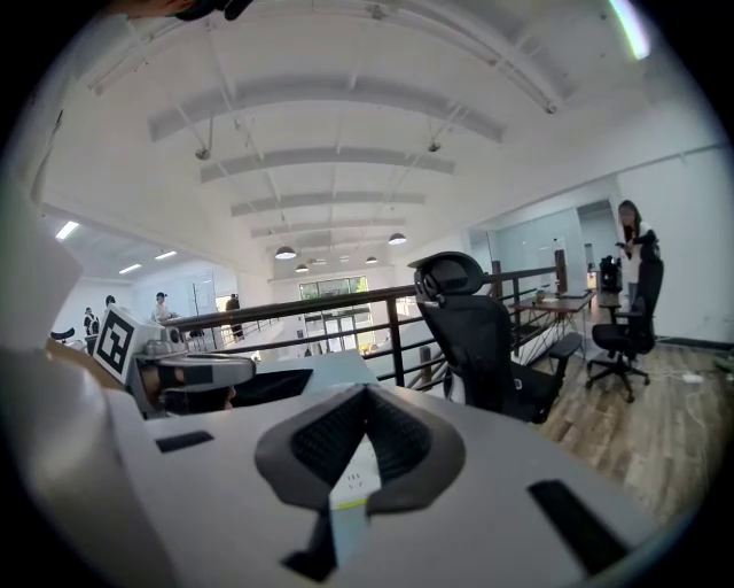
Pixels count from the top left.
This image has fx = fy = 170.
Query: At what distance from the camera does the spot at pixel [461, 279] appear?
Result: The depth is 52.5 cm.
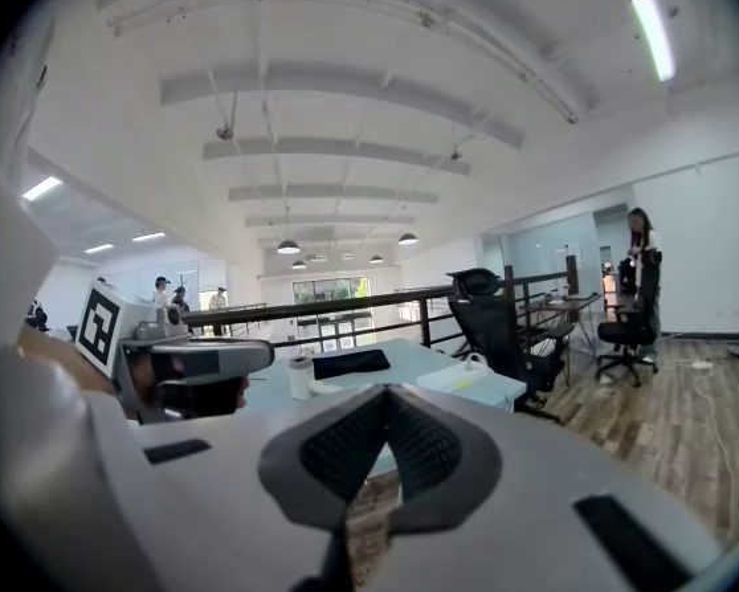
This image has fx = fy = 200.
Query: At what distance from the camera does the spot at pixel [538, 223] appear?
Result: The depth is 378.1 cm.
